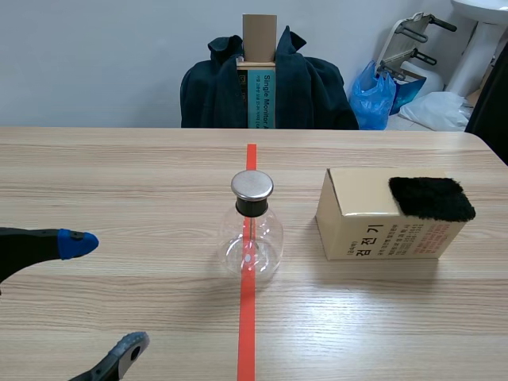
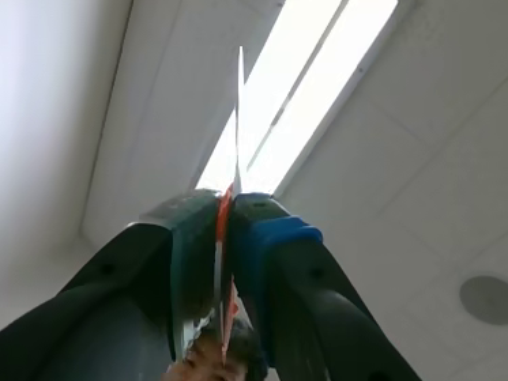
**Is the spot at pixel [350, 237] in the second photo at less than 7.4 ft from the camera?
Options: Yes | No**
Yes

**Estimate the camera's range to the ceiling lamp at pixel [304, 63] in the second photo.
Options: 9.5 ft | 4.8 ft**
4.8 ft

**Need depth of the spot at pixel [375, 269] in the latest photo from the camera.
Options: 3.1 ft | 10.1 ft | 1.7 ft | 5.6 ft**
5.6 ft

